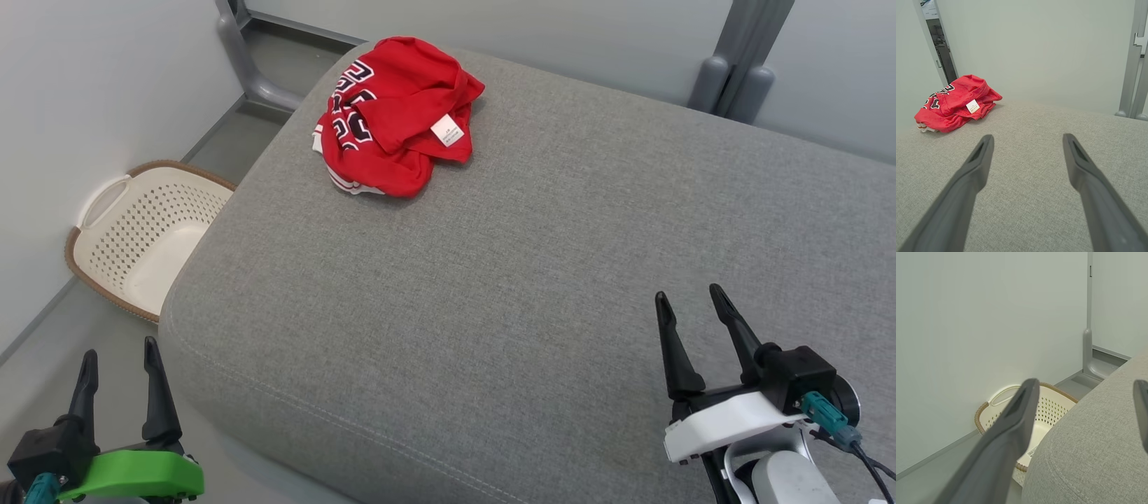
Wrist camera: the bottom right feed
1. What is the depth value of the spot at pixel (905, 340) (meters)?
about 0.515 meters
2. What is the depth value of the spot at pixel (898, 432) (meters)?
about 0.576 meters
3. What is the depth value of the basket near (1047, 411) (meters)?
about 0.736 meters
